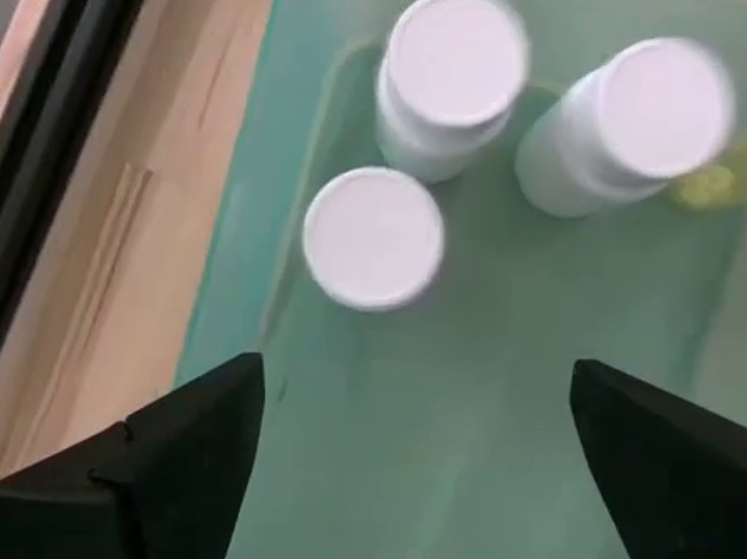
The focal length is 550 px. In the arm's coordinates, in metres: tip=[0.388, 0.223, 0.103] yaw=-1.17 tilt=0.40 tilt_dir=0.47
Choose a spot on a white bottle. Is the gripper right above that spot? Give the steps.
White bottle: pixel (452, 76)
Going straight down, the gripper lands at: (412, 355)
Offset right in the image ≈ 0.008 m
Offset up in the image ≈ 0.076 m
Image right, in the arm's axes = (cos(yaw), sin(yaw)) = (cos(-1.17), sin(-1.17)) = (0.390, -0.921)
Image up, in the arm's axes = (-sin(yaw), cos(yaw)) = (0.921, 0.390)
Move = offset right × image right + offset up × image up = 0.008 × (0.390, -0.921) + 0.076 × (0.921, 0.390) = (0.073, 0.022) m
Goal = tip + move = (0.388, 0.223) + (0.073, 0.022) = (0.461, 0.245) m
Length of the move = √(0.073² + 0.022²) = 0.076 m
Lined up (within 0.02 m)? 0.076 ≥ 0.02, so no
